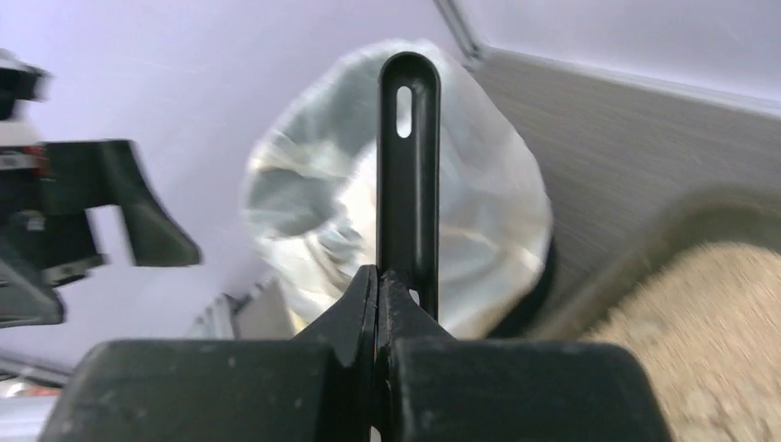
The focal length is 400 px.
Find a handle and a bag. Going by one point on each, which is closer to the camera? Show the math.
Handle: at (408, 156), depth ≈ 13.9 cm
Bag: at (310, 181), depth ≈ 43.8 cm
Depths: 13.9 < 43.8
Answer: handle
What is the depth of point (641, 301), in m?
0.364
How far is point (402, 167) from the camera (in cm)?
14.0
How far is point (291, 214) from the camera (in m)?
0.378
